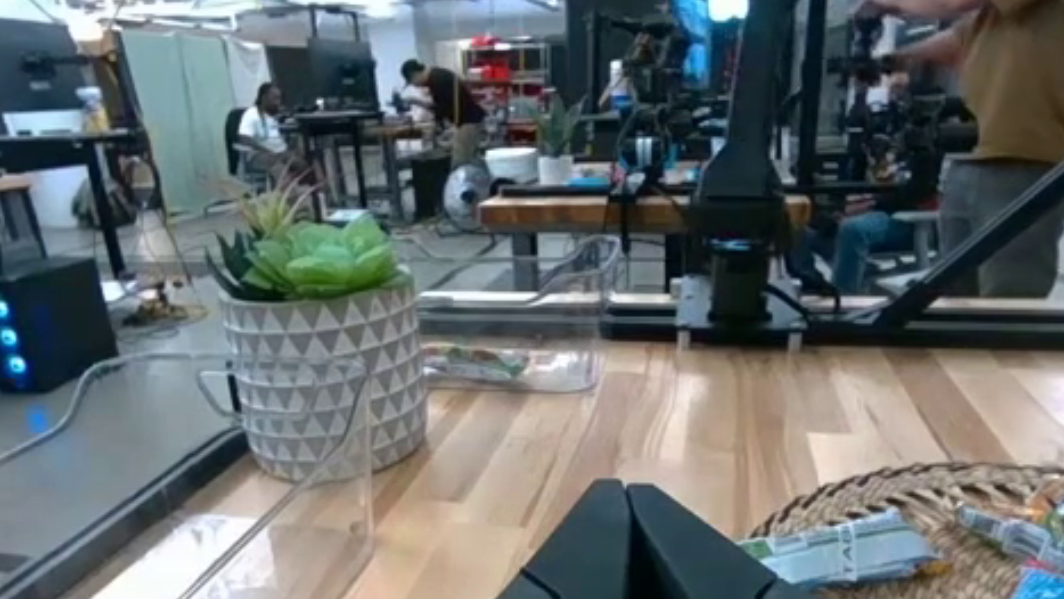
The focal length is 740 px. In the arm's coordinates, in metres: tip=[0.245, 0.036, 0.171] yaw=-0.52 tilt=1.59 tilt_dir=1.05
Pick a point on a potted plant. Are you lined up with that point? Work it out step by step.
Potted plant: at (317, 285)
Where the gripper would land, going straight down: below the picture
Gap right in the picture ≈ -0.169 m
Gap up in the picture ≈ 0.364 m
Picture right, in the arm's axes = (cos(yaw), sin(yaw)) = (cos(-0.52), sin(-0.52)) = (0.868, -0.497)
Picture up, in the arm's axes = (-sin(yaw), cos(yaw)) = (0.497, 0.868)
Move = gap right · picture right + gap up · picture up = -0.169 · (0.868, -0.497) + 0.364 · (0.497, 0.868) = (0.034, 0.400) m
New position = tip + move = (0.245, 0.036) + (0.034, 0.400) = (0.279, 0.436) m
Length of the move = √(0.034² + 0.400²) = 0.401 m
Lined up (within 0.02 m)? 0.401 ≥ 0.02, so no
